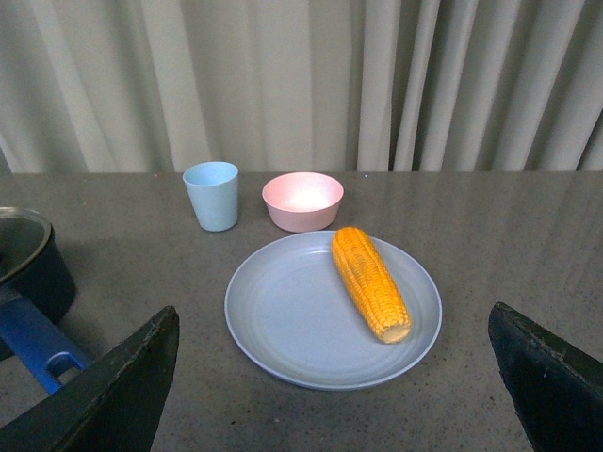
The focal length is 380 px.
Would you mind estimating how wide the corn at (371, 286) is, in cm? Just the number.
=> 4.7
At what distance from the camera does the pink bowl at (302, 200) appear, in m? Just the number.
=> 0.607
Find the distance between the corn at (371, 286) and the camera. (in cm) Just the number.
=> 38.1
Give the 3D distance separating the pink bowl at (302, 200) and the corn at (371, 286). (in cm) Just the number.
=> 25.9
